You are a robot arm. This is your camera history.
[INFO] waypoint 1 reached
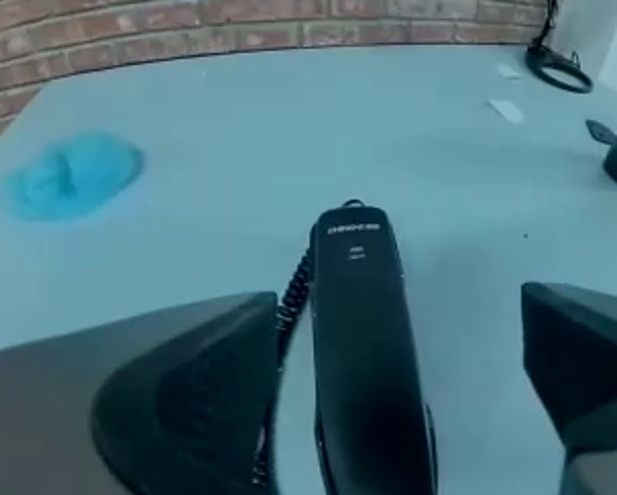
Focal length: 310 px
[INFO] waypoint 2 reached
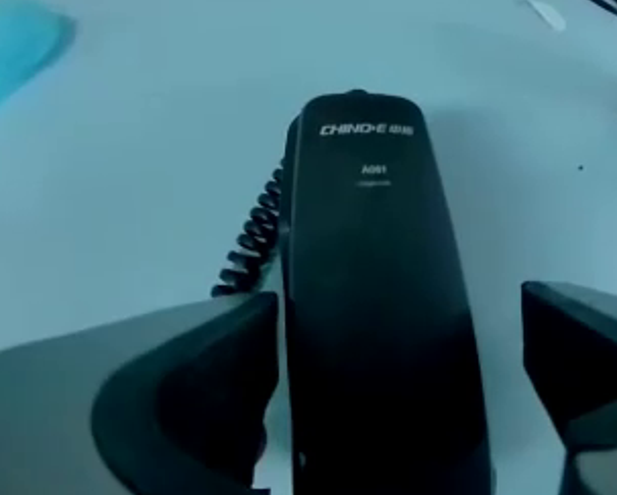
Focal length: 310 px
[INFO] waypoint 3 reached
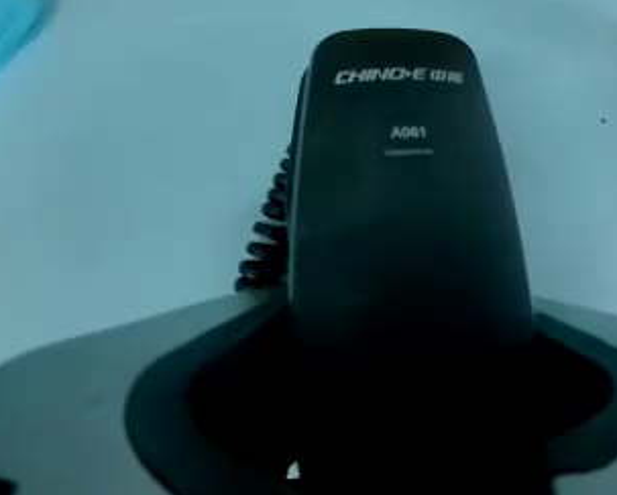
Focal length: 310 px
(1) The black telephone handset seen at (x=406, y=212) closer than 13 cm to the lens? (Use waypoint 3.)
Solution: Yes.
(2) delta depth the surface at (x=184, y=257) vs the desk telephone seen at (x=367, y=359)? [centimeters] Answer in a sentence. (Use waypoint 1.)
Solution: My estimate is 11.0 cm.
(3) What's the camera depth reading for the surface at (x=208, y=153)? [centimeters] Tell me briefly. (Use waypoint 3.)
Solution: 13.7 cm or so.
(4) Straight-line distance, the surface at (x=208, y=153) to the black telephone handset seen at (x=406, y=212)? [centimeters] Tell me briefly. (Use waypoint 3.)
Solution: Roughly 9.5 cm.
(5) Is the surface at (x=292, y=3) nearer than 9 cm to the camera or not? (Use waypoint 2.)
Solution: No.
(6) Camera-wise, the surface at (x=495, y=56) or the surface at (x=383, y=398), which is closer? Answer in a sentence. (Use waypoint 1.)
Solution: That's the surface at (x=383, y=398).
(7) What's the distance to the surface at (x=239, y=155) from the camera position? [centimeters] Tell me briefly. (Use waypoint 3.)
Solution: Around 13.6 cm.
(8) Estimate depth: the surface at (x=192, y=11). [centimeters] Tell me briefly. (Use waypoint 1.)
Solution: About 45.0 cm.
